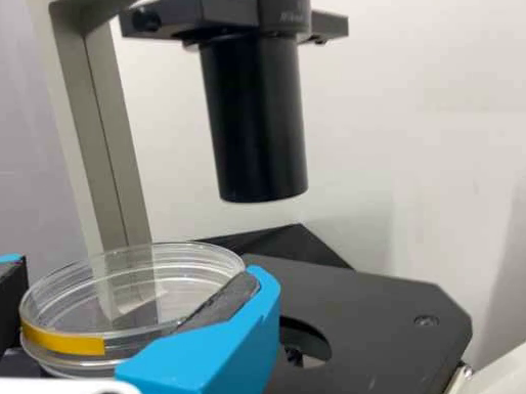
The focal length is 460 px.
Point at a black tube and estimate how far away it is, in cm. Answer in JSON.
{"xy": [250, 71], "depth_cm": 20.4}
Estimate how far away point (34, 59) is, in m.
0.375
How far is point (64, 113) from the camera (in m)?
0.303
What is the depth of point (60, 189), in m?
0.409
